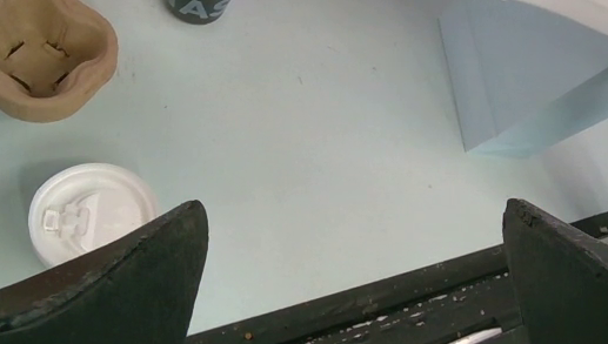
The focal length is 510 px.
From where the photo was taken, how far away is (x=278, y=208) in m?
0.52

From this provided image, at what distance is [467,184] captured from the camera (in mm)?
613

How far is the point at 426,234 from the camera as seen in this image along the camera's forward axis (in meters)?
0.57

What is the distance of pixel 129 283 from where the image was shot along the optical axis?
10.4 cm

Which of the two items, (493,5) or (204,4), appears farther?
(493,5)

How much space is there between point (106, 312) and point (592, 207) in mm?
735

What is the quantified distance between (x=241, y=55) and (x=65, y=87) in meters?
0.20

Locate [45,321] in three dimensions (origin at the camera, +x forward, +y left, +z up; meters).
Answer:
(0.078, 0.037, -0.022)

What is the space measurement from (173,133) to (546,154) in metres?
0.50

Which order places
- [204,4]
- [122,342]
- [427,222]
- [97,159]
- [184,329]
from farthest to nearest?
[427,222] → [204,4] → [97,159] → [184,329] → [122,342]

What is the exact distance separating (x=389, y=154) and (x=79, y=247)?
333 millimetres

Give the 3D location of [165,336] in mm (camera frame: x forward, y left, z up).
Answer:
(123, 32, -38)

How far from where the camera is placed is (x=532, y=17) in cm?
52.4

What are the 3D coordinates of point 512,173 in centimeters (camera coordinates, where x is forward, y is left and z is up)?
(64.7, -27.8, -0.2)

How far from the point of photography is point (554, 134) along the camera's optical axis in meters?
0.58

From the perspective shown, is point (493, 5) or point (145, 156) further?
point (493, 5)

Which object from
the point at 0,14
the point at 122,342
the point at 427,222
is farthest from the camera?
the point at 427,222

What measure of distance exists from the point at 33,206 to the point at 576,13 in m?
0.42

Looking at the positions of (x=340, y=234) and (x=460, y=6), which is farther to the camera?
(x=460, y=6)

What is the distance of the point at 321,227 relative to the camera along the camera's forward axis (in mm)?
527

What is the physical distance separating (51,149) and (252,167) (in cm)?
17.8

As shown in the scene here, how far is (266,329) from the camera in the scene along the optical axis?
0.47 metres

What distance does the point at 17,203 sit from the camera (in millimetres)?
440
